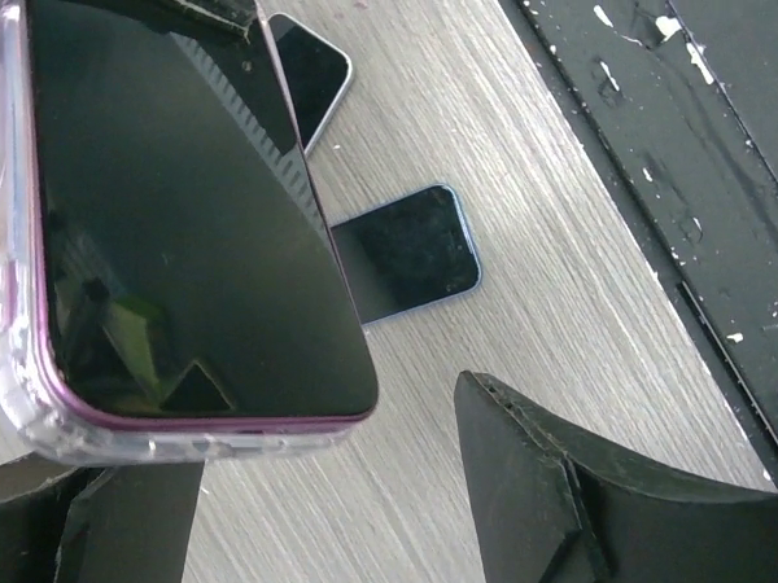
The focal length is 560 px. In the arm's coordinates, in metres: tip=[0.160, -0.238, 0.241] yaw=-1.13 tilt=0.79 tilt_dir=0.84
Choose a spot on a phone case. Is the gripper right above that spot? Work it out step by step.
Phone case: pixel (75, 441)
Where the gripper would land: (467, 289)
Offset right in the picture ~ -0.005 m
Offset up in the picture ~ 0.012 m (measured in the arm's xy plane; from this camera angle, the point appears below the landing spot)
Picture right, in the arm's axes = (cos(yaw), sin(yaw)) = (cos(-1.13), sin(-1.13)) = (0.427, -0.904)
Picture up, in the arm's axes = (-sin(yaw), cos(yaw)) = (0.904, 0.427)
Move = offset right * picture right + offset up * picture up = -0.005 * (0.427, -0.904) + 0.012 * (0.904, 0.427) = (0.009, 0.010) m
Goal = tip + move = (0.160, -0.238) + (0.009, 0.010) = (0.169, -0.228) m
Distance to move = sqrt(0.009**2 + 0.010**2) = 0.013 m
Lined up (within 0.02 m)? 0.013 < 0.02, so yes
